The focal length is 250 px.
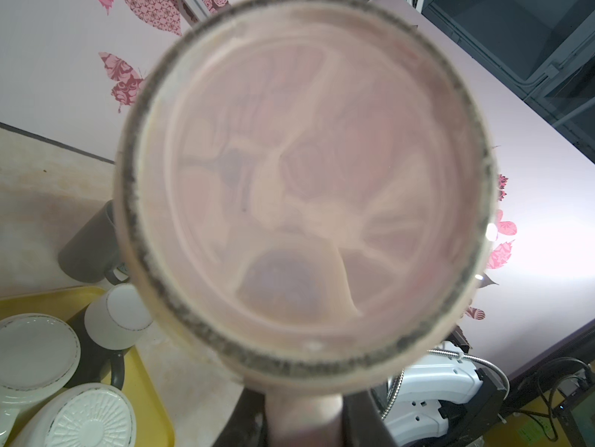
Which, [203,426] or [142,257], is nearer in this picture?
[142,257]

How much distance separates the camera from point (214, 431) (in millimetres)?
451

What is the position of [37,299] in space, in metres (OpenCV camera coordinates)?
(-0.349, 0.095, 0.348)

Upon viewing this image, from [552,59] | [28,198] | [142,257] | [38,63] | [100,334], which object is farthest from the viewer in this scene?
[552,59]

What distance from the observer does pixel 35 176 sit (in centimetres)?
46.1

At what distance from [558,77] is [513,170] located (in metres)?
2.385

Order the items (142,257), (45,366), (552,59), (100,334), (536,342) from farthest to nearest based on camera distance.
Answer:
(552,59) > (536,342) > (100,334) > (45,366) > (142,257)

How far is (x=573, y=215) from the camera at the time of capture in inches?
23.53

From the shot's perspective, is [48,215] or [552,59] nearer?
[48,215]

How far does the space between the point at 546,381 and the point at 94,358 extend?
32.04 inches

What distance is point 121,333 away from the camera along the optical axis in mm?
315

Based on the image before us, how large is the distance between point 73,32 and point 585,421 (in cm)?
114.6

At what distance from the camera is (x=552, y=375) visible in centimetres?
52.1

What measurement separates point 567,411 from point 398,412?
1.114ft

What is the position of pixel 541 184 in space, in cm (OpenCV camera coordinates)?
(61.7, -9.4, 61.7)

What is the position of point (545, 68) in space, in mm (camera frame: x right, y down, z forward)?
(2135, -1247, 2055)

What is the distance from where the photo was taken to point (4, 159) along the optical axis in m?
0.433

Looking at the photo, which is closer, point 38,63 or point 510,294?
point 38,63

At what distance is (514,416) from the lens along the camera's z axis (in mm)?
566

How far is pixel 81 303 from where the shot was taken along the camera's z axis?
39.4 cm

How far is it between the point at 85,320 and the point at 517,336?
86.4 cm

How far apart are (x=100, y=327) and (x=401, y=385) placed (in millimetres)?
365

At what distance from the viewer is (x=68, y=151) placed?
56.8 cm
